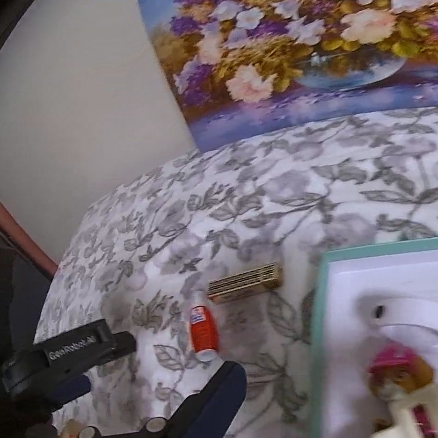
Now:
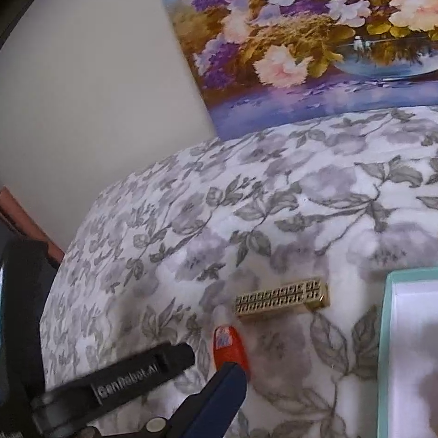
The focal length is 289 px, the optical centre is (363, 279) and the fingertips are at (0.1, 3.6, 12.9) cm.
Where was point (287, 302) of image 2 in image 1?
[248, 284]
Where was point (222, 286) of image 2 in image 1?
[199, 276]
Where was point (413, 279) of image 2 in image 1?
[346, 258]
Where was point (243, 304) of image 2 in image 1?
[213, 288]
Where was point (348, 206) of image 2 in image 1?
[303, 203]
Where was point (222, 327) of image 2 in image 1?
[196, 308]
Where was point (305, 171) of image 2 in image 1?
[269, 177]
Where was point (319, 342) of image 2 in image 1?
[274, 315]
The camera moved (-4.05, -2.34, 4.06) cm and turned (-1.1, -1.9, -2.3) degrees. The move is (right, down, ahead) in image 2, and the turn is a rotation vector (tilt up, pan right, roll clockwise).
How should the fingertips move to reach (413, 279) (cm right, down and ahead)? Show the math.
Match in image 1: (346, 258)
Lens distortion: small
Corrected for the turn = (346, 258) rotated by (1.1, 1.9, 2.3) degrees = (357, 252)
Disparity in x = 357 - 413 = -56 px
Pixels from centre = 357 - 363 = -6 px
Depth = (focal length * move right - pixels from centre * move ahead) / disparity = (289 * (-4.05) - (-6) * 4.06) / (-56) = (-1170.45 - (-24.36)) / (-56) = -1146.09 / (-56) = 20.5 cm
Right of the camera = (x - centre x) * depth / focal length = (413 - 363) * 20.5 / 289 = 3.5 cm
Down from the camera = (y - centre y) * depth / focal length = (279 - 279) * 20.5 / 289 = 0.0 cm
From the fingertips = (right, down, depth) - fingertips = (3.5, 0.0, 20.5) - (0.1, 3.6, 12.9) = (3.4, -3.6, 7.6) cm
Between the fingers? no
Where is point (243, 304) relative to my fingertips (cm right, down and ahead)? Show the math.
Match in image 1: (213, 288)
Lens distortion: too large to triangulate
Depth ~ 22.9 cm
Right of the camera ~ -10.2 cm
Down from the camera ~ 2.1 cm
From the fingertips = (right, down, depth) - fingertips = (-10.2, 2.1, 22.9) - (0.1, 3.6, 12.9) = (-10.3, -1.5, 10.0) cm
Between the fingers? no
